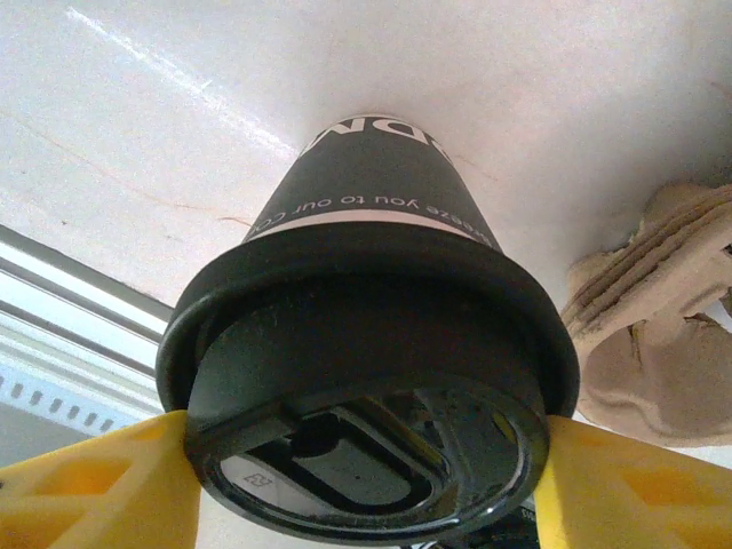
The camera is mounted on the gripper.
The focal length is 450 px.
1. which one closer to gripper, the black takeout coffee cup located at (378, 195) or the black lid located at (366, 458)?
black lid
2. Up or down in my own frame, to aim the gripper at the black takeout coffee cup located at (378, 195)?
up
